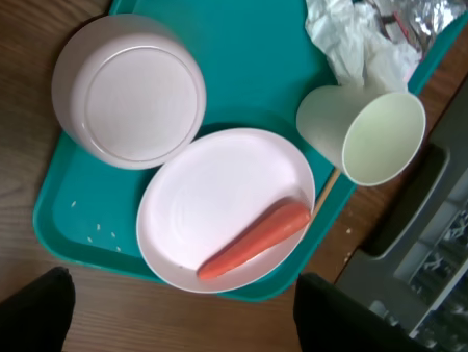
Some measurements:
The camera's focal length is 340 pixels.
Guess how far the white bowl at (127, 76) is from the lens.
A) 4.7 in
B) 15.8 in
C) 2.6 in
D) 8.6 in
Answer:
D)
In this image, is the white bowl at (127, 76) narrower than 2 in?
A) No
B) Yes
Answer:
A)
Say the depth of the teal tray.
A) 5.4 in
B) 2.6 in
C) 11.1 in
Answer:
C)
